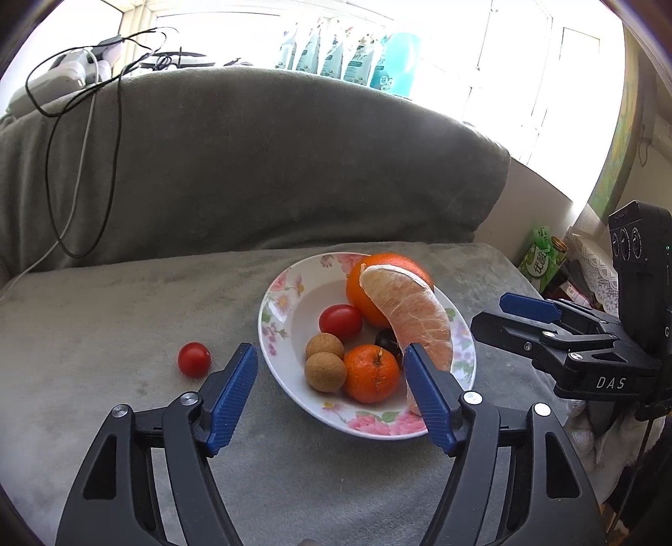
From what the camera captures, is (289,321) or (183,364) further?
(289,321)

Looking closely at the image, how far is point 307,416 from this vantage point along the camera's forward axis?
15.8 cm

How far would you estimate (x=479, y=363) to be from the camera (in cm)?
21.9

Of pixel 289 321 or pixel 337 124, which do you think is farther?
pixel 337 124

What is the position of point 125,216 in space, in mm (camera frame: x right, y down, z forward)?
(-221, -68, 206)

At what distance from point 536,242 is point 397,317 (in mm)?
715

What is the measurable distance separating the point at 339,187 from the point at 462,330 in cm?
20.8

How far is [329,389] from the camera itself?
15.0cm

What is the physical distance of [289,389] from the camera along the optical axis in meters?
0.141

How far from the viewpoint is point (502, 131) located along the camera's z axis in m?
1.228

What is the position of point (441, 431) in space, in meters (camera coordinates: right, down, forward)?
(0.035, 0.048, 0.067)

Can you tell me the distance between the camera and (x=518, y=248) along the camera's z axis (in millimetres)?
623

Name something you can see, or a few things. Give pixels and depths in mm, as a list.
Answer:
- stray tomato (194, 359): 153 mm
- grey blanket (126, 303): 183 mm

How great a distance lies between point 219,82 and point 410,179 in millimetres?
264

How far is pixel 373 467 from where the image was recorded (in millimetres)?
136

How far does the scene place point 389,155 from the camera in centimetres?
28.6

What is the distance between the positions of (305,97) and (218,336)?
0.765 ft

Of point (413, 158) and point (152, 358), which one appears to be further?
point (413, 158)
